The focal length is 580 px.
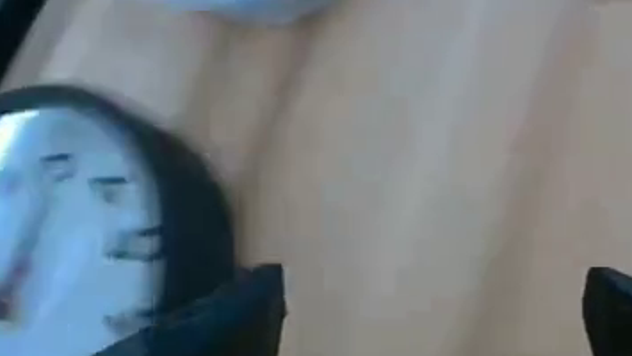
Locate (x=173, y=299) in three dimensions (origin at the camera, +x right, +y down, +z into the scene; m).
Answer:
(-0.048, 0.042, 0.204)

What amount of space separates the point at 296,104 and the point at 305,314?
9.4 centimetres

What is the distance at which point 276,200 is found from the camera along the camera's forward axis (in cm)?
24.3

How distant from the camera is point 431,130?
22.4 cm

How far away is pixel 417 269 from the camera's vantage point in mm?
204

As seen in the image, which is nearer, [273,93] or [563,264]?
[563,264]

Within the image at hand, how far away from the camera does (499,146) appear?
0.209 m

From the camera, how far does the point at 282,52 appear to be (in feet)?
0.902

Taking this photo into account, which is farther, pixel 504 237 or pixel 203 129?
pixel 203 129

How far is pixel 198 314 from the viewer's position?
85 millimetres

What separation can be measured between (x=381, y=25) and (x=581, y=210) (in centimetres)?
12.1

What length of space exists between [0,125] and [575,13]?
253 mm

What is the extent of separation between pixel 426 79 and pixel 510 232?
75mm

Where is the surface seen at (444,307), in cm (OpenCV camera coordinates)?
(4.5, 4.5, 19.4)

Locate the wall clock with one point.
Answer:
[8, 253]

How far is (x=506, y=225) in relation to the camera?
0.196 m

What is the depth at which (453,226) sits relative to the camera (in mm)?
205

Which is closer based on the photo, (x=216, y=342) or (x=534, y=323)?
(x=216, y=342)
